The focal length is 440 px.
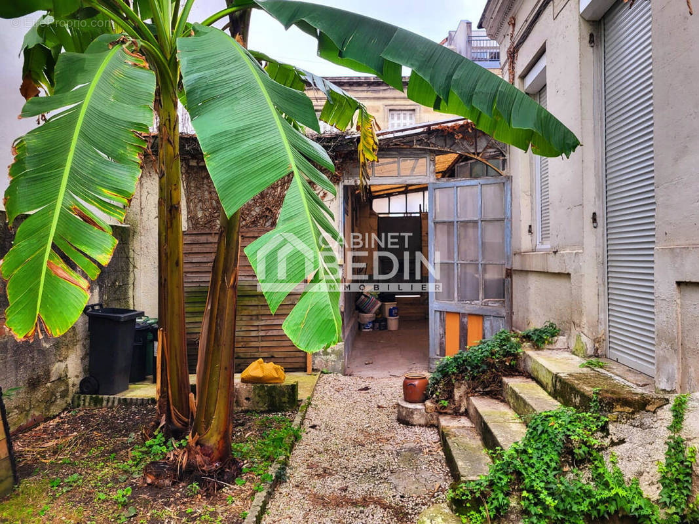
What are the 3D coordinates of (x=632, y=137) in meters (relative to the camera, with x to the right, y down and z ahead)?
(2.25, -0.99, 3.52)

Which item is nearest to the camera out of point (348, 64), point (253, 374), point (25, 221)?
point (25, 221)

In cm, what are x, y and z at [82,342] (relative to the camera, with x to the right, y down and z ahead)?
(-296, 89, 490)

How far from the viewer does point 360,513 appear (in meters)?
3.10

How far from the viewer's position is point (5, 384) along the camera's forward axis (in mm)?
3947

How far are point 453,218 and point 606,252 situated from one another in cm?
280

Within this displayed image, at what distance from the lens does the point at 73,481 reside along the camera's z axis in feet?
10.5

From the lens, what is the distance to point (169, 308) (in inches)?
131

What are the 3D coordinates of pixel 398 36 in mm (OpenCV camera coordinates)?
(300, -1378, 2705)

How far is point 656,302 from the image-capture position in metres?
2.83

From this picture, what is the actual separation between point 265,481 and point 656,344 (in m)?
2.86

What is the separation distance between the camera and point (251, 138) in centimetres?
201

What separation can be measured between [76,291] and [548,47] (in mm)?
5031

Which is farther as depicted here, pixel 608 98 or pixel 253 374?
pixel 253 374

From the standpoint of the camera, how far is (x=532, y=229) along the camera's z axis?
225 inches

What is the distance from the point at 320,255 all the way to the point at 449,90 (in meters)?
1.47

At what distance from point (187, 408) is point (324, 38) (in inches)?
116

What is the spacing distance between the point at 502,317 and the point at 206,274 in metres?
4.24

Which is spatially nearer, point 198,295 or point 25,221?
point 25,221

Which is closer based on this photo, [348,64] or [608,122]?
[348,64]

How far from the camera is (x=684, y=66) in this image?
2.65 meters

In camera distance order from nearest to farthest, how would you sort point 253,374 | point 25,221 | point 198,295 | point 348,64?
point 25,221 → point 348,64 → point 253,374 → point 198,295

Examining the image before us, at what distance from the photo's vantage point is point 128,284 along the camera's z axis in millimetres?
5996
